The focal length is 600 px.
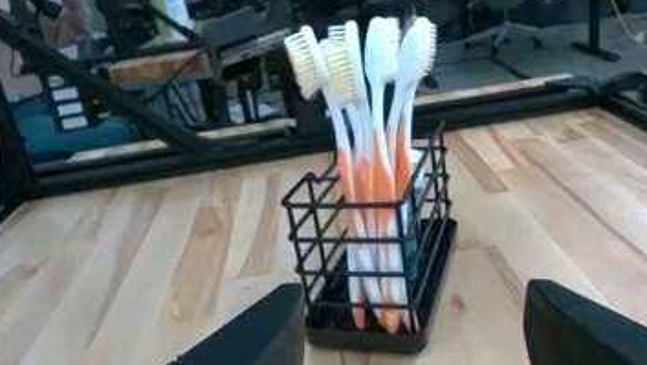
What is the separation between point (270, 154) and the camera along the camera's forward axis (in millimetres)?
738

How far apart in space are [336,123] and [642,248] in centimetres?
26.2

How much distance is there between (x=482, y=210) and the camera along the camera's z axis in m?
0.520

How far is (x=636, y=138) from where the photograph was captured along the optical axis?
0.616 metres

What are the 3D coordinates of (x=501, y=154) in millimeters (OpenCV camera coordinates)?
(194, -30, 636)

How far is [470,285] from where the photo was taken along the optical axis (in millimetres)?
414

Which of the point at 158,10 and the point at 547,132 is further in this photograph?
the point at 158,10

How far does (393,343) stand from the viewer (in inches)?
13.94

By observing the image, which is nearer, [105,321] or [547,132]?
[105,321]

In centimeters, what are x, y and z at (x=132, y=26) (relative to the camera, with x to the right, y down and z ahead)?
(-59.4, -48.7, 193.5)

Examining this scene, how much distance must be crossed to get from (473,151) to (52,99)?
1.529 metres

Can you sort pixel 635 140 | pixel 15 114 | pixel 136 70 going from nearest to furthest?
pixel 635 140, pixel 15 114, pixel 136 70

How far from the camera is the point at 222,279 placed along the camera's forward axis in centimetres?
48.4

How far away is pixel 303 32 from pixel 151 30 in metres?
1.814

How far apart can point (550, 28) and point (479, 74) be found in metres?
1.013

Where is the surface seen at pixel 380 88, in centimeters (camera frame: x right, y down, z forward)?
(2.9, -4.7, 29.9)

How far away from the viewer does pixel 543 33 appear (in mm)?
4581

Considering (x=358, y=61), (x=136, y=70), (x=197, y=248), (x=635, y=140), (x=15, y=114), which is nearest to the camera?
(x=358, y=61)

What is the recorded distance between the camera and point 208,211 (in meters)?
0.623

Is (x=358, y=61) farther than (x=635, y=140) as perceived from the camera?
No

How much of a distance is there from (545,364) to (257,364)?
0.047m

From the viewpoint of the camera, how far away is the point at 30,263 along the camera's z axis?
579mm

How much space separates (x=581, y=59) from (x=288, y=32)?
4.055 metres
